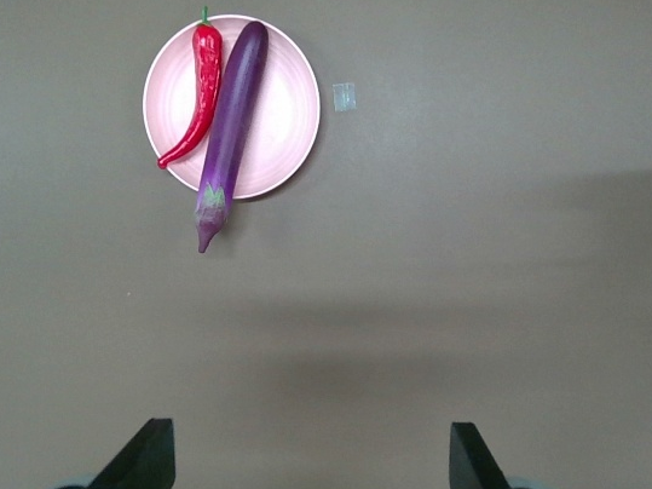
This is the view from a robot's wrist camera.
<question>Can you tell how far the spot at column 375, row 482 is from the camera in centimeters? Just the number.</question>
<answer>57.9</answer>
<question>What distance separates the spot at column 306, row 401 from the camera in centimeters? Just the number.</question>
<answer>57.7</answer>
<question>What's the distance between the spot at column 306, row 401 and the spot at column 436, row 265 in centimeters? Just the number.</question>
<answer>23.0</answer>
